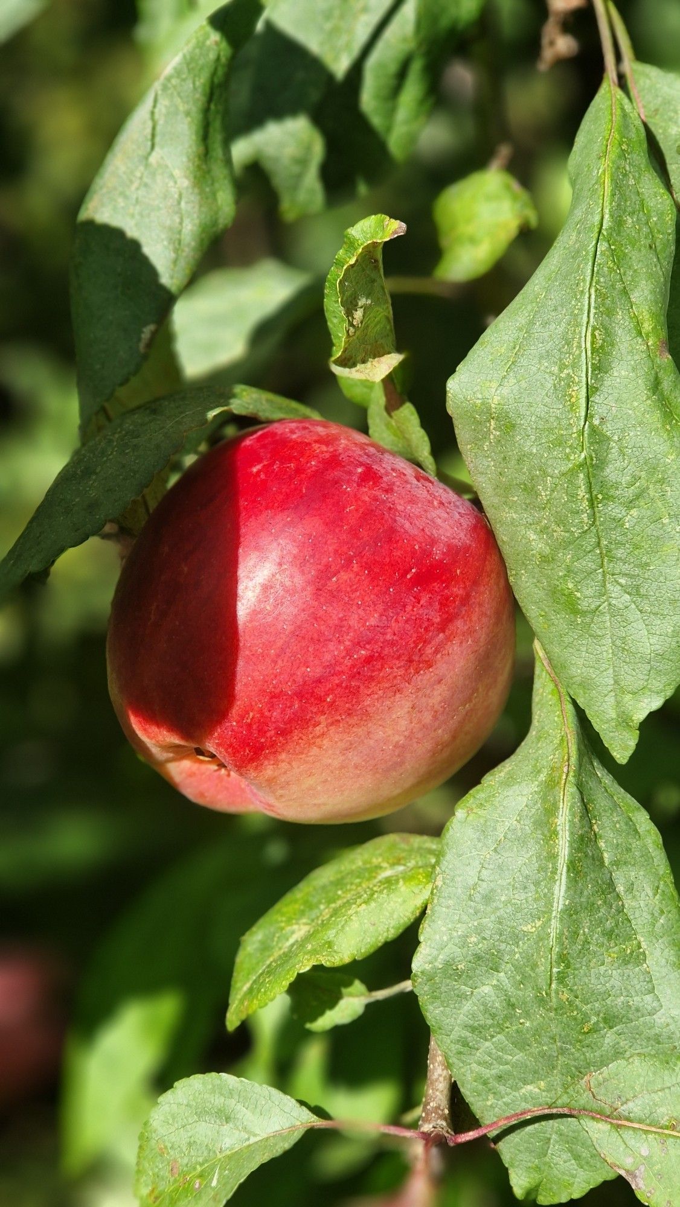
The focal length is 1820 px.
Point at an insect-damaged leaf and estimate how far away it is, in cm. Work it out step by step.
Position in the image: (372, 339)
Edge pixels: (350, 228), (394, 450)
Size in pixels = sqrt((394 - 350)^2 + (450 - 228)^2) = 226 px
True size ≈ 3.9 cm
Distance = focal length * true size / size in pixels = 1820 * 3.9 / 226 = 31.4 cm
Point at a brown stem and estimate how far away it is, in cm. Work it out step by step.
Position in the image: (436, 1096)
Edge pixels: (433, 1037), (436, 1142)
Size in pixels = sqrt((436 - 433)^2 + (1142 - 1037)^2) = 105 px
True size ≈ 1.8 cm
Distance = focal length * true size / size in pixels = 1820 * 1.8 / 105 = 31.2 cm
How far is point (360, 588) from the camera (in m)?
0.307
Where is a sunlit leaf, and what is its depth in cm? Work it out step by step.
Position in the image: (333, 916)
Edge pixels: (229, 996), (435, 843)
Size in pixels = sqrt((435 - 229)^2 + (996 - 843)^2) = 257 px
True size ≈ 4.6 cm
Distance = focal length * true size / size in pixels = 1820 * 4.6 / 257 = 32.6 cm
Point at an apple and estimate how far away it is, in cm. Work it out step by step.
Position in the image: (310, 629)
Edge pixels: (111, 679), (506, 578)
Size in pixels = sqrt((506 - 111)^2 + (679 - 578)^2) = 408 px
True size ≈ 7.0 cm
Distance = focal length * true size / size in pixels = 1820 * 7.0 / 408 = 31.2 cm
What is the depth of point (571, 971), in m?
0.303
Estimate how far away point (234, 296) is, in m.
0.481
